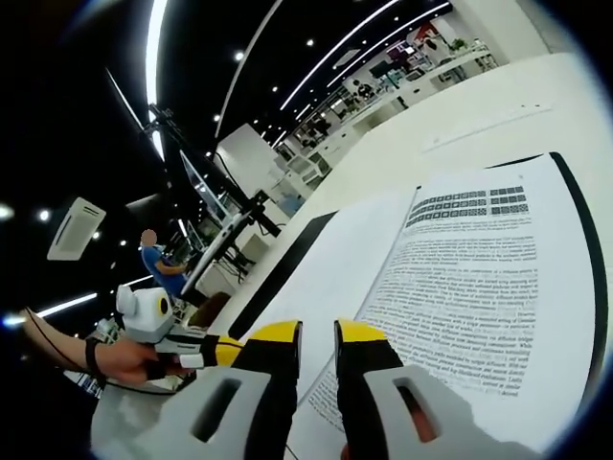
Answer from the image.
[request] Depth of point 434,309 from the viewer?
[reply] 110 millimetres
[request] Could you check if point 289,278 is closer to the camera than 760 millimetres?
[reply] Yes
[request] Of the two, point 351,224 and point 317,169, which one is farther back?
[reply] Point 317,169
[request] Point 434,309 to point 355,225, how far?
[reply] 192 millimetres
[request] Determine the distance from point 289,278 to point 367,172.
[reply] 307 millimetres
